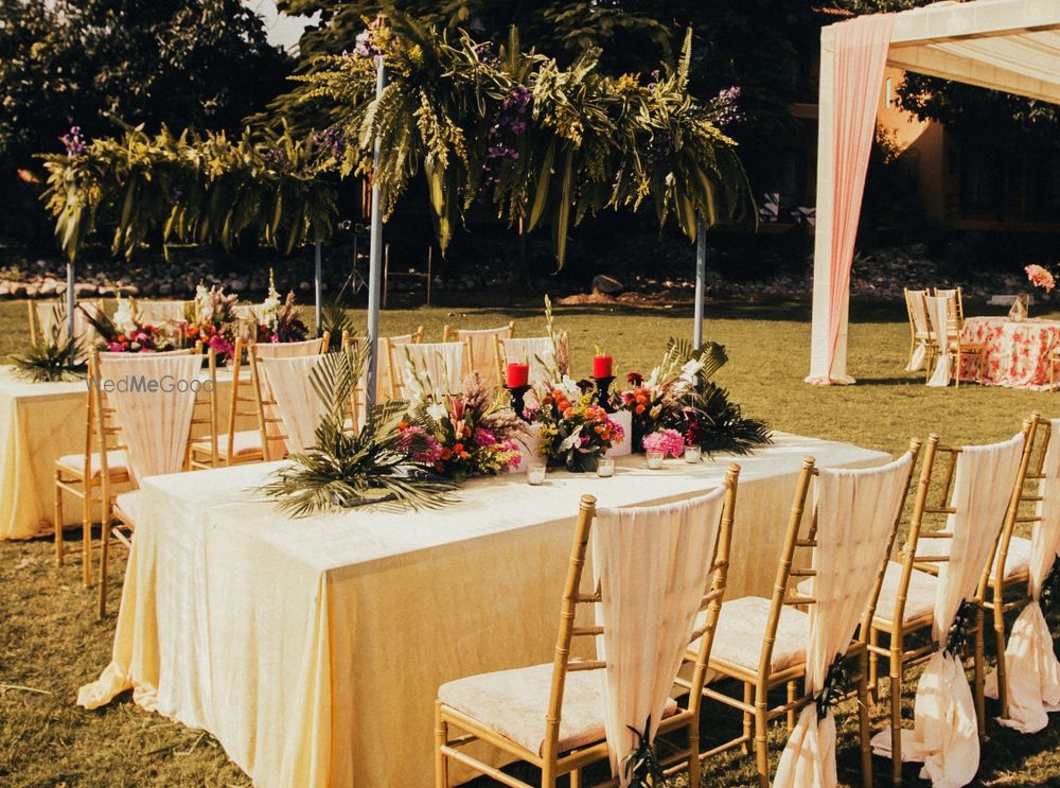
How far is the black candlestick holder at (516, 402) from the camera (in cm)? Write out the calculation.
Edge pixels: (523, 386), (523, 419)
Actual size: about 13.1 cm
Size in pixels = 419 - 386 = 33 px
Focal length: about 1080 px
Depth = focal length * actual size / size in pixels = 1080 * 13.1 / 33 = 428.7 cm
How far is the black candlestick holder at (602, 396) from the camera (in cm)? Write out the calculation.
Edge pixels: (607, 376), (606, 413)
Actual size: about 15.1 cm
Size in pixels = sqrt((607 - 606)^2 + (413 - 376)^2) = 37 px
Depth = focal length * actual size / size in pixels = 1080 * 15.1 / 37 = 440.8 cm
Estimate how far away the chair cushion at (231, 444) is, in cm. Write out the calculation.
Edge pixels: (190, 450), (262, 444)
Actual size: about 40.3 cm
Size in pixels = sqrt((262 - 190)^2 + (450 - 444)^2) = 72 px
Depth = focal length * actual size / size in pixels = 1080 * 40.3 / 72 = 604.5 cm
